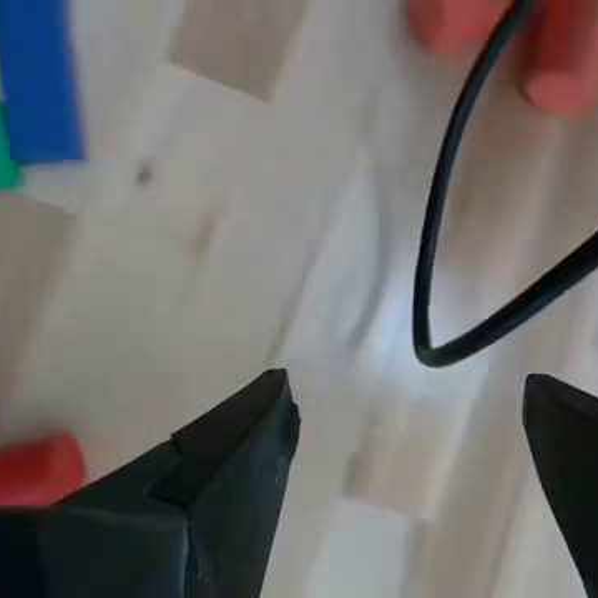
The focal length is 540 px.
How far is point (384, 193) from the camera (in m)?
0.239
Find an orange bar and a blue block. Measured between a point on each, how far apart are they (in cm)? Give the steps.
Orange bar: pixel (548, 92), depth ≈ 24.3 cm
Blue block: pixel (35, 60), depth ≈ 20.3 cm
Gap in the image plane ≈ 20.9 cm
Depth gap = 24.3 − 20.3 = 4.0 cm
Straight-line distance = √(gap in the image plane² + depth gap²) = √(20.9² + 4.0²) = 21.3 cm
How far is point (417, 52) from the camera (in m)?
0.247
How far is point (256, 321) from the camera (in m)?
0.225
